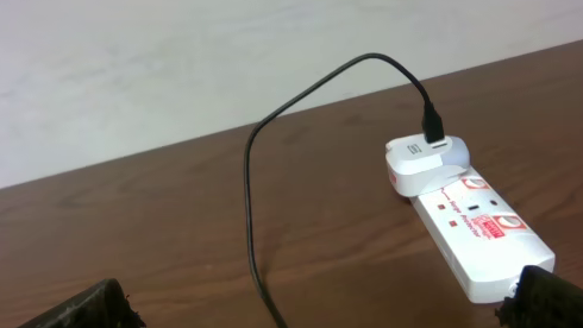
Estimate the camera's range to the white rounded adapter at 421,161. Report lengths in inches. 12.8 in or so.
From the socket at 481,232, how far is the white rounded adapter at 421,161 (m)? roughly 0.077 m
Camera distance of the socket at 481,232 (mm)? It's about 276 mm away.
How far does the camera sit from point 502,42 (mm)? 585 mm.
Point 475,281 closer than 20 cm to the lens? No
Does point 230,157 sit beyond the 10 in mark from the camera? Yes
